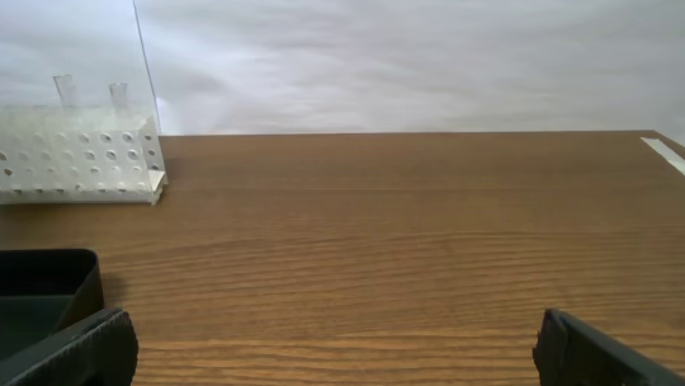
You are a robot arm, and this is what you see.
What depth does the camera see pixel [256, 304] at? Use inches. Its depth is about 12.9 inches.
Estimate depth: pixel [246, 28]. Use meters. The depth is 0.546 meters.
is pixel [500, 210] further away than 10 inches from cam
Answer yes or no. yes
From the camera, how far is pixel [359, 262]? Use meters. About 0.376 meters from the camera.
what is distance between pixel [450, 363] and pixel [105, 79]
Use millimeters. I'd say 557 millimeters.
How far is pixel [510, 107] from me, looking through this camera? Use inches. I'd say 25.1 inches.
